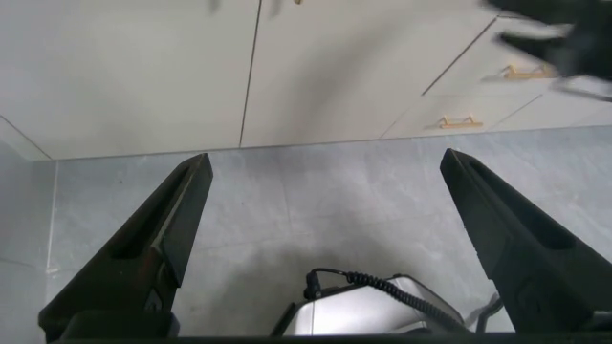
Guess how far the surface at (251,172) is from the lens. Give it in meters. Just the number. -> 0.849
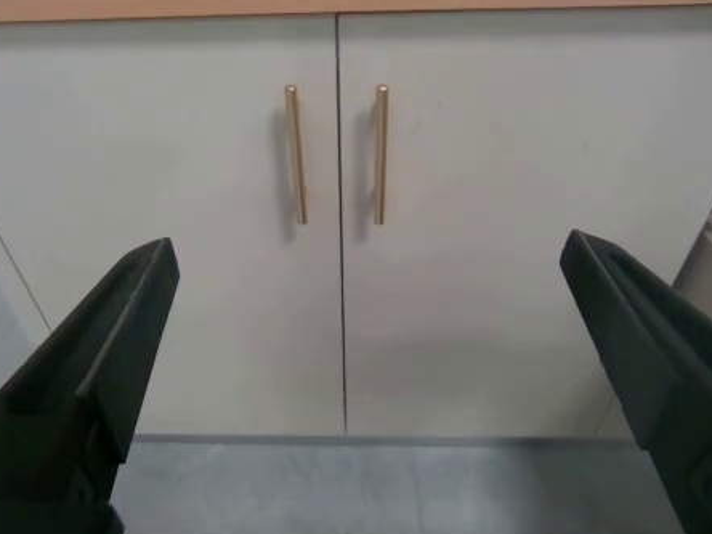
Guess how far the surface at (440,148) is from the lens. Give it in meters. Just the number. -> 0.505
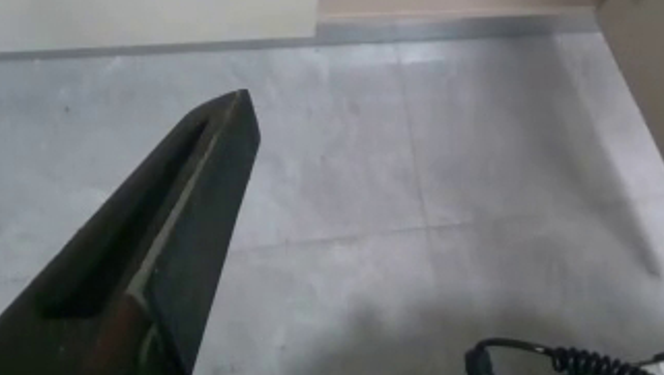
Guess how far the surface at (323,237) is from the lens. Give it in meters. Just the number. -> 0.824
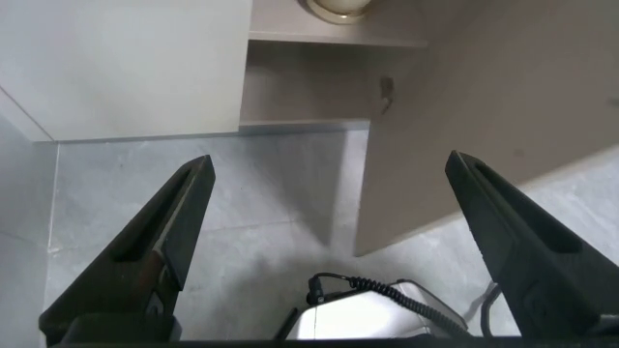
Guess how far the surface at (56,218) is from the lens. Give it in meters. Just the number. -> 0.683
